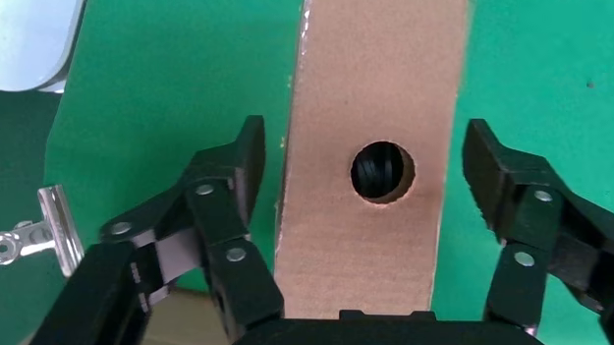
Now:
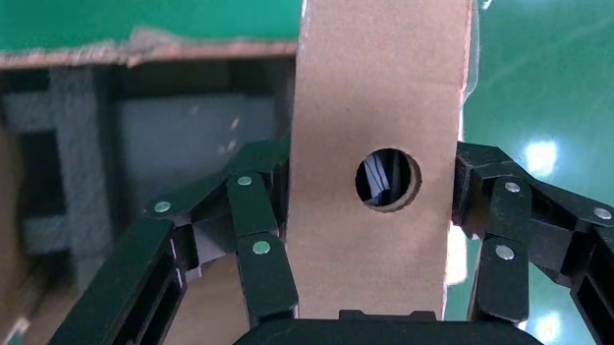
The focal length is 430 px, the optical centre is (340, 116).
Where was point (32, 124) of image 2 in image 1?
out of view
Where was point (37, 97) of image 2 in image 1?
out of view
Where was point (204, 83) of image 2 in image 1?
out of view
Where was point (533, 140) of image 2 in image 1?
out of view
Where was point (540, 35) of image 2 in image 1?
out of view
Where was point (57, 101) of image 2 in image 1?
out of view
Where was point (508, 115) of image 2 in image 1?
out of view
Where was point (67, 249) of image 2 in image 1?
out of view
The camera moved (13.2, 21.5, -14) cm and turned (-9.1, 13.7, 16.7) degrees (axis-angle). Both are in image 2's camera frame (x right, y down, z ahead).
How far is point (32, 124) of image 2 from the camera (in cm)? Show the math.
Match in image 1: out of view, so can't triangulate
Depth ≈ 44.4 cm
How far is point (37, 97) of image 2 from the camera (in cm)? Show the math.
Match in image 1: out of view, so can't triangulate
Depth ≈ 44.5 cm
